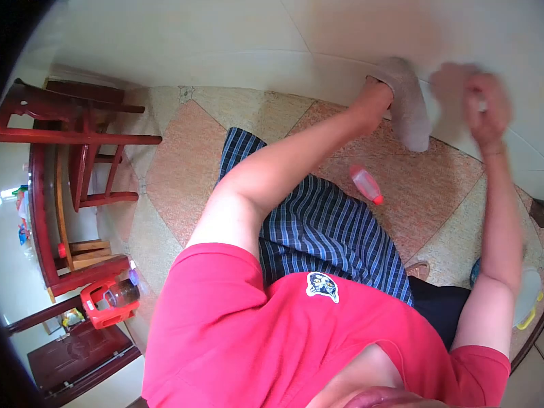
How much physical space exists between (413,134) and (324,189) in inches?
7.95

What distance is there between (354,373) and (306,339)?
69mm

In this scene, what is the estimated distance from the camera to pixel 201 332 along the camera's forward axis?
114 millimetres

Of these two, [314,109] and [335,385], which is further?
[314,109]

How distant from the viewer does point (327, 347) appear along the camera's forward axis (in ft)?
0.500

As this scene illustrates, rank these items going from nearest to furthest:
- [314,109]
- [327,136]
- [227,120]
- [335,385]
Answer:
[335,385]
[327,136]
[314,109]
[227,120]

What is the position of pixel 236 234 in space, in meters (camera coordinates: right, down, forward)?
(-0.037, 0.031, 0.215)

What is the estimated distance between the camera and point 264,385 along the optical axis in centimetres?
9.9

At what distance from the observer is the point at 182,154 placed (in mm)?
884

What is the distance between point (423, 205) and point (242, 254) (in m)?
0.571

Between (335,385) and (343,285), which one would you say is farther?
(343,285)

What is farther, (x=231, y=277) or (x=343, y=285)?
(x=343, y=285)

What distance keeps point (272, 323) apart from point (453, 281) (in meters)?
0.708

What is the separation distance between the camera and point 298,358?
5.11 inches

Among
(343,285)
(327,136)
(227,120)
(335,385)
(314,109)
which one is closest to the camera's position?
(335,385)

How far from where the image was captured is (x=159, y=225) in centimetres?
101.7

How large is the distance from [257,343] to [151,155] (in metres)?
1.144

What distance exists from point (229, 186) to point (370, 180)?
232mm

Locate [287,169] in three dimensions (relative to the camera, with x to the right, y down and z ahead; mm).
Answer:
(19, -44, 270)

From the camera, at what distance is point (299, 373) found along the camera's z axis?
0.125 meters

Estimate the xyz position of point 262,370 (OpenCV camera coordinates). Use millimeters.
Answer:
(-11, 110, 107)

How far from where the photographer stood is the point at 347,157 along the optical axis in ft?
1.953

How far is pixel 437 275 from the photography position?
0.498 meters
